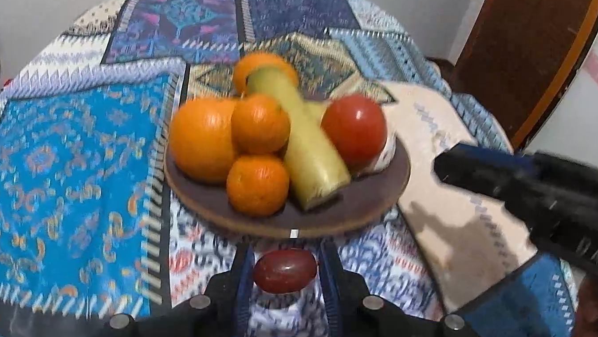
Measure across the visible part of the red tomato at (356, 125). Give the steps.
Actual span ≈ 4.9 cm
Endpoints: (339, 98), (378, 158)
Apparent span = √((378 − 339)² + (158 − 98)²) = 72 px
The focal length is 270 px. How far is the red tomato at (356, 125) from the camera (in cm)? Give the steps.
Depth = focal length × actual span ÷ apparent span = 270 × 4.9 ÷ 72 = 18.4 cm
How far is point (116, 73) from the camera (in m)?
0.27
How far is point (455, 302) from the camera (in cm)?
15.6
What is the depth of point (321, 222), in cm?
15.6
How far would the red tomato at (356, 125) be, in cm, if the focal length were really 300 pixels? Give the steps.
Depth = focal length × actual span ÷ apparent span = 300 × 4.9 ÷ 72 = 20.4 cm
